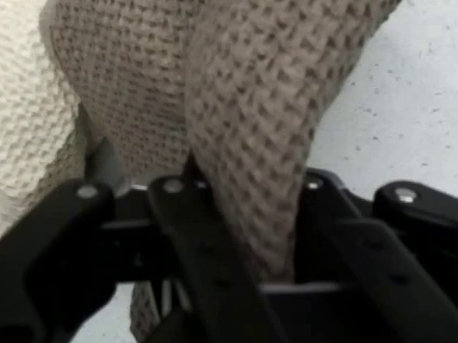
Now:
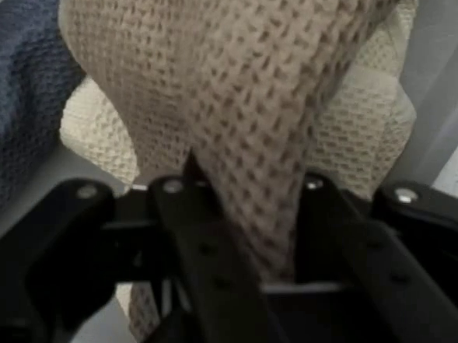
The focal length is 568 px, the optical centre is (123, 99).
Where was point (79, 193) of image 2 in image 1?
on the gripper
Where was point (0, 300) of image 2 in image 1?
on the gripper
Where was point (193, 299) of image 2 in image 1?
on the gripper
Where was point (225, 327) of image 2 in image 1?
on the gripper
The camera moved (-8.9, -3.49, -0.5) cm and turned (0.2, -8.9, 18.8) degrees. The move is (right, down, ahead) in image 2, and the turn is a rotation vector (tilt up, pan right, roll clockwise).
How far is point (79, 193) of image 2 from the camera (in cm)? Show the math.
Match in image 1: it moves with the camera, so can't triangulate
Depth by eye ≈ 12.4 cm
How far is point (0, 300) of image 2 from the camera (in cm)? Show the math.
Match in image 1: it moves with the camera, so can't triangulate
Depth by eye ≈ 9.1 cm
